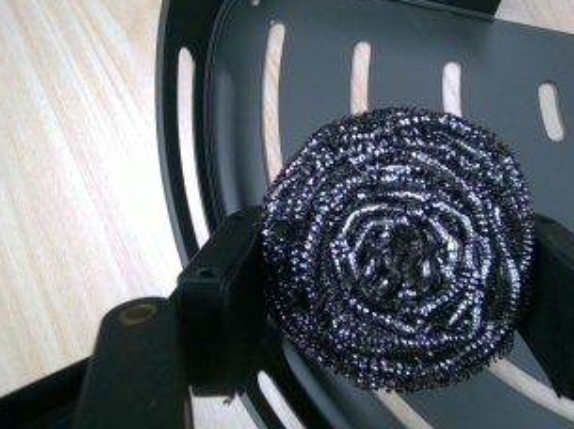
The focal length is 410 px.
Estimate the round coiled steel-wool scourer @ (398,234)'s real width, not how big it looks in the image. (Unit: cm) Use a full sentence.

From the image, the width of the round coiled steel-wool scourer @ (398,234) is estimated at 4.7 cm.

Report the depth value at the round coiled steel-wool scourer @ (398,234). (Unit: cm) Use a full sentence.

The round coiled steel-wool scourer @ (398,234) is at a depth of 6.6 cm.

